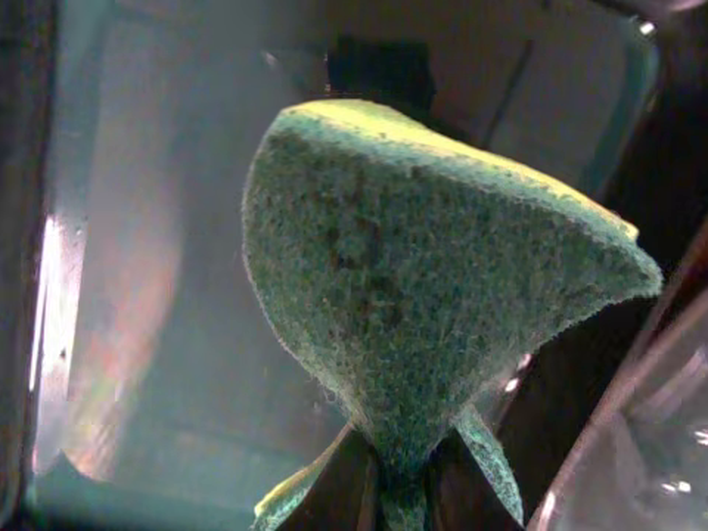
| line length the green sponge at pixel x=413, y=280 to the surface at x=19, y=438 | 19.0 cm |
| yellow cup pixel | Not in view |
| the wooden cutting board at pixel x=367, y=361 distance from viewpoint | Not in this picture |
